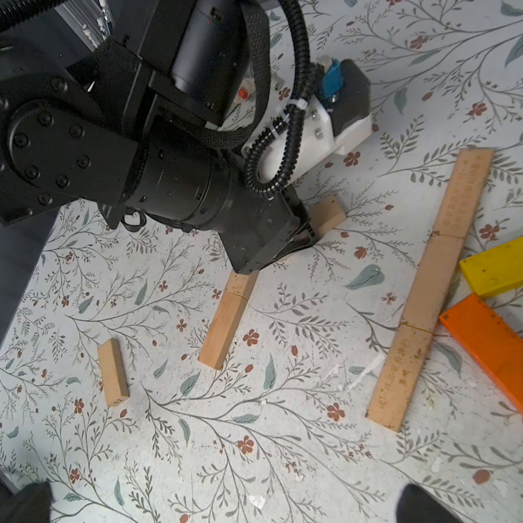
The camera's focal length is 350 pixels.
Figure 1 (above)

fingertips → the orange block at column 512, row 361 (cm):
24.0
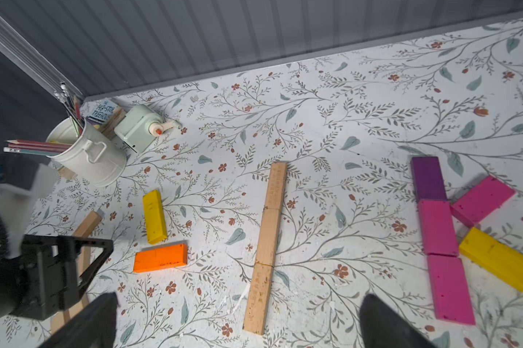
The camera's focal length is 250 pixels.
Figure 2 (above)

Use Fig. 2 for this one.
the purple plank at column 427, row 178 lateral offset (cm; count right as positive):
+24.2
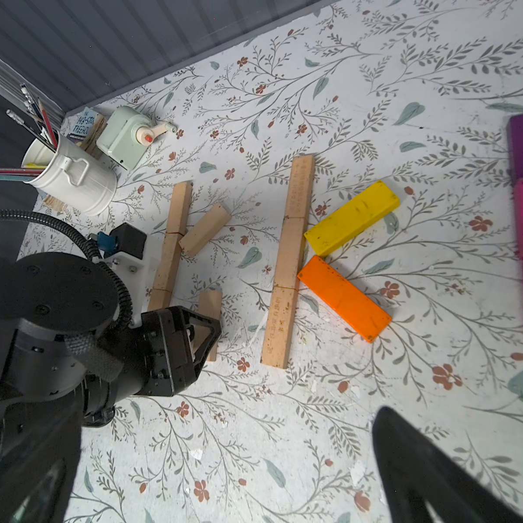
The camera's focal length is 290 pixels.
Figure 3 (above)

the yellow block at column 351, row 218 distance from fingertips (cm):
25.5
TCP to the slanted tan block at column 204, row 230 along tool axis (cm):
30.0
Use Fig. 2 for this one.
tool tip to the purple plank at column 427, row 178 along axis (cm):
21.9
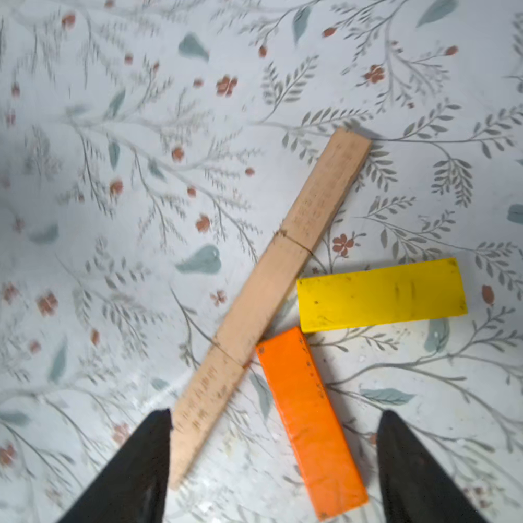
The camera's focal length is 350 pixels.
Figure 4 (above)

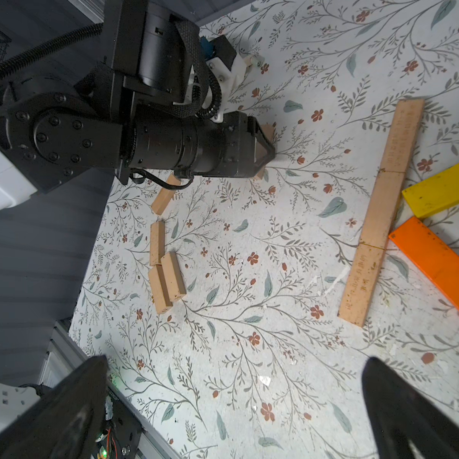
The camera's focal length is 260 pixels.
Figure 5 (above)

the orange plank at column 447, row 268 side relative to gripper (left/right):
right
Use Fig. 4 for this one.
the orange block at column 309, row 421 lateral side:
right
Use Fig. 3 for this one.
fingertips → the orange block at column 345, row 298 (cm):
21.5
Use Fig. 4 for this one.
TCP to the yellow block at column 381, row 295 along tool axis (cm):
10.1
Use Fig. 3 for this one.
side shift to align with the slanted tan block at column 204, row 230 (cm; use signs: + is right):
-3.5
